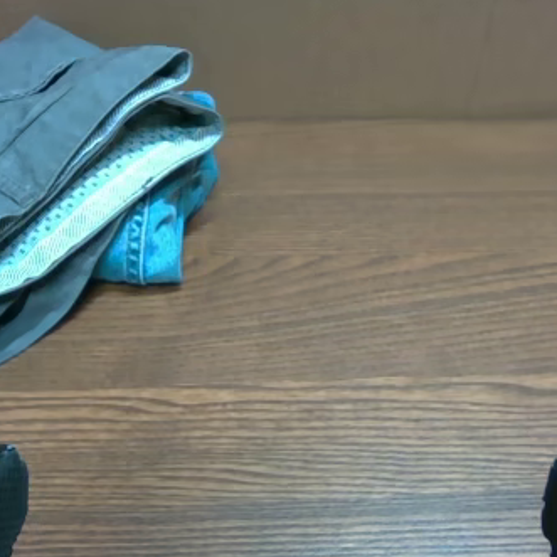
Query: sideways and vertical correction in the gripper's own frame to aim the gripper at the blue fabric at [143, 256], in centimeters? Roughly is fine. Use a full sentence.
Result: Move the gripper 10 centimeters to the left and 7 centimeters down.
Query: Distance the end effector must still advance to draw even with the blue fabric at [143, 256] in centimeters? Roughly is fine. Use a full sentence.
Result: The gripper's remaining advance to be level with the blue fabric at [143, 256] is 26 centimeters.
